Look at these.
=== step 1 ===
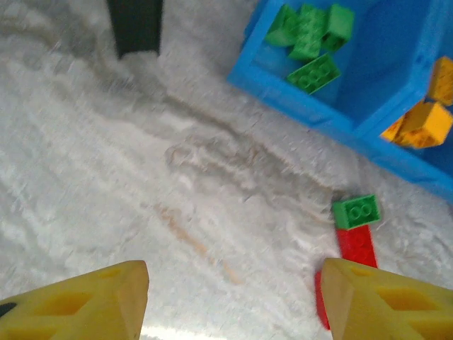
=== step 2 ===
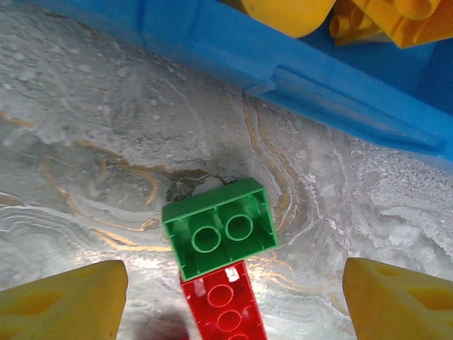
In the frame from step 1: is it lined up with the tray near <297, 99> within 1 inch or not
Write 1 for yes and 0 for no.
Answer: 0
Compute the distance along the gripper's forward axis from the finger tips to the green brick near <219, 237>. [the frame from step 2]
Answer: 1.3 inches
